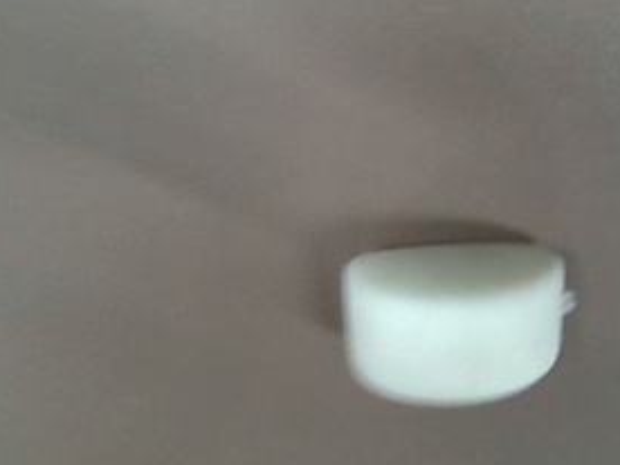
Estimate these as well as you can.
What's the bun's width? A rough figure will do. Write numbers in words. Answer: Six centimetres.
